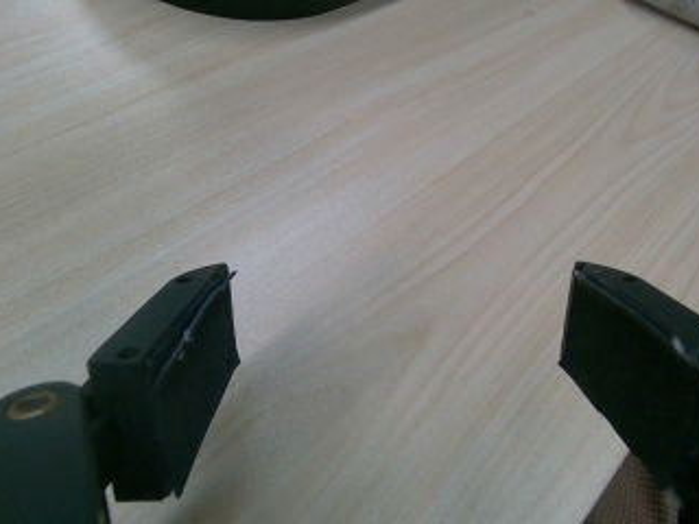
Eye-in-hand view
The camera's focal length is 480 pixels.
Operator: Which is nearest the camera out of pixel column 212, row 44 and pixel column 219, row 199?
Robot: pixel column 219, row 199
Operator: What's the range from the camera to pixel column 584, row 206? [m] Roughly is fine.
Robot: 0.19
Operator: Please tell me the depth of pixel column 385, row 94 as seen from the camera. [m] Roughly is fine.
Robot: 0.19
Operator: Estimate how far from the lens pixel column 385, row 79 is. [m] Roughly is fine.
Robot: 0.19
